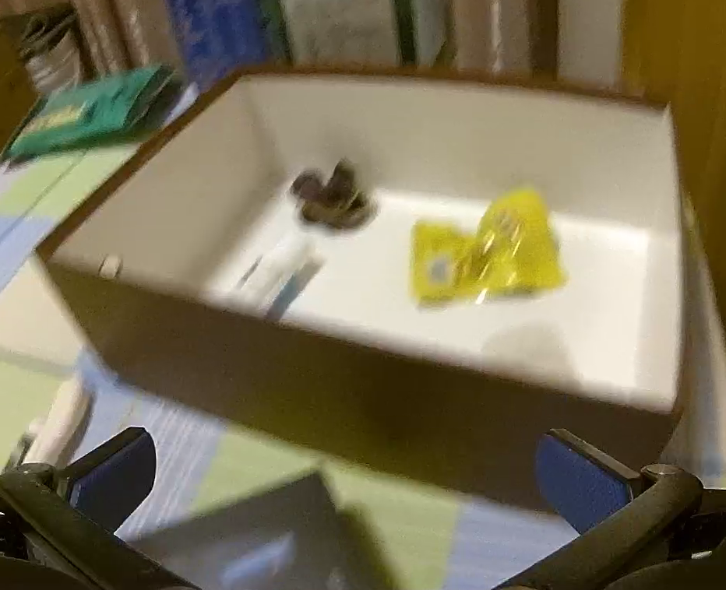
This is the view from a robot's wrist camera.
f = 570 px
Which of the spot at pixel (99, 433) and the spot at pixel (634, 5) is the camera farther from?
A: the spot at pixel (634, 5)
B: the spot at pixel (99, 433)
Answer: A: the spot at pixel (634, 5)
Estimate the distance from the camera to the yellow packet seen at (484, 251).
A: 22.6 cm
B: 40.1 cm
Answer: B: 40.1 cm
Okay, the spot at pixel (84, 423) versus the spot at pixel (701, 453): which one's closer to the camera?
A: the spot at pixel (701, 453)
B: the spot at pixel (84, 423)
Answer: A: the spot at pixel (701, 453)
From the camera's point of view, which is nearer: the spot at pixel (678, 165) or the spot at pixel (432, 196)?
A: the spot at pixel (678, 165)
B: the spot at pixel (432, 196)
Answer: A: the spot at pixel (678, 165)
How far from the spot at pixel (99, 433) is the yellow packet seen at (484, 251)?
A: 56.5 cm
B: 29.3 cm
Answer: B: 29.3 cm
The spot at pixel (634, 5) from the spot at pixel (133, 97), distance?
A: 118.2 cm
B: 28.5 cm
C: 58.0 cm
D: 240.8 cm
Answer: C: 58.0 cm
